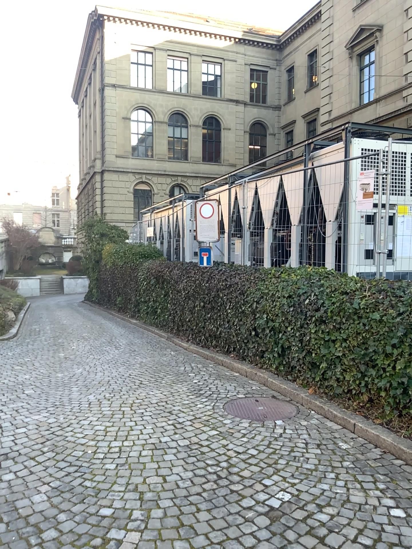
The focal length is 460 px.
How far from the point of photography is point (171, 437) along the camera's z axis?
3809 mm

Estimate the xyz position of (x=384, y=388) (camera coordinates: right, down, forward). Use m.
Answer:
(1.53, 1.02, 3.92)

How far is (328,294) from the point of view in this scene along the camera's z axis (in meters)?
4.78

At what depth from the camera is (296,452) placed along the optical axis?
3.50m

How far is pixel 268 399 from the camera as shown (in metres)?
4.78

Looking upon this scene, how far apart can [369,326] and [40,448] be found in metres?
2.97

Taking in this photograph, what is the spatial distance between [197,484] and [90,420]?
1.48 metres

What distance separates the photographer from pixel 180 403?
4633 mm

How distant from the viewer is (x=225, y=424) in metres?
4.07

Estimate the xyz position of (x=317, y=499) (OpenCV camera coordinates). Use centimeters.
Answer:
(70, 144, 287)

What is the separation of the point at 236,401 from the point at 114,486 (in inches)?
74.9

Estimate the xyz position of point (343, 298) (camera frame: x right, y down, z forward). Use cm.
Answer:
(137, 29, 455)

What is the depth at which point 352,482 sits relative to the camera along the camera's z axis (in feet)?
10.0

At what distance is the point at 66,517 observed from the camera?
2.70 m

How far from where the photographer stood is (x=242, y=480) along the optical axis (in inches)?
123

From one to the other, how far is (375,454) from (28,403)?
321 cm
